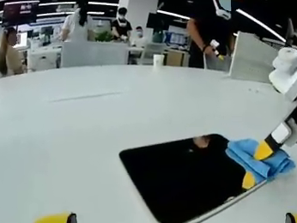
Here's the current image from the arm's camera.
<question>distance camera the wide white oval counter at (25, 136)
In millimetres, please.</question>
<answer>~365 millimetres.</answer>
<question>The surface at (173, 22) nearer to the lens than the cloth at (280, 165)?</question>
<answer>No.</answer>
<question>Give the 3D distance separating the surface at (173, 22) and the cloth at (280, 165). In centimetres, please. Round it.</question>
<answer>~553 centimetres.</answer>
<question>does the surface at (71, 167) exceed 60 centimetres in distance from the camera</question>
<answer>No.</answer>
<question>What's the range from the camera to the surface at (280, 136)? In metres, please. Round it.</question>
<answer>~0.22 metres.</answer>
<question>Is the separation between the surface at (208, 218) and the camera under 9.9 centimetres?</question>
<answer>No.</answer>
